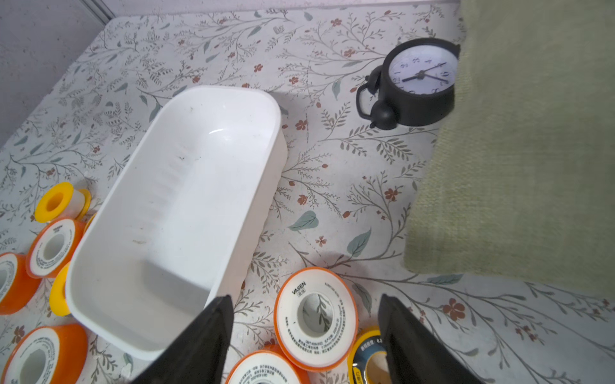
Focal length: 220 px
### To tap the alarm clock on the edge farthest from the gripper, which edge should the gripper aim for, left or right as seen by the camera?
Right

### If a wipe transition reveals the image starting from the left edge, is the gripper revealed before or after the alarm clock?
Before

